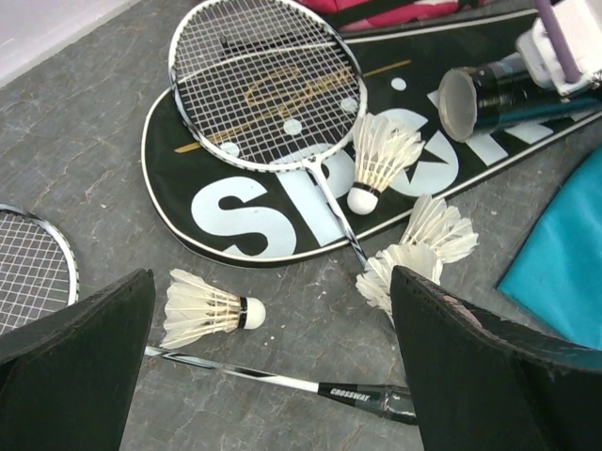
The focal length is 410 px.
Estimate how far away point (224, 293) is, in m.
0.341
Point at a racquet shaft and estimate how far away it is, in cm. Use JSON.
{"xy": [382, 399], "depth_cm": 28.7}
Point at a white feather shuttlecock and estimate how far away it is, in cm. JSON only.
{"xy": [437, 229], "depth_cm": 33.3}
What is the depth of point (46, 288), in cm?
36.2
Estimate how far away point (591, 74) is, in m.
0.270
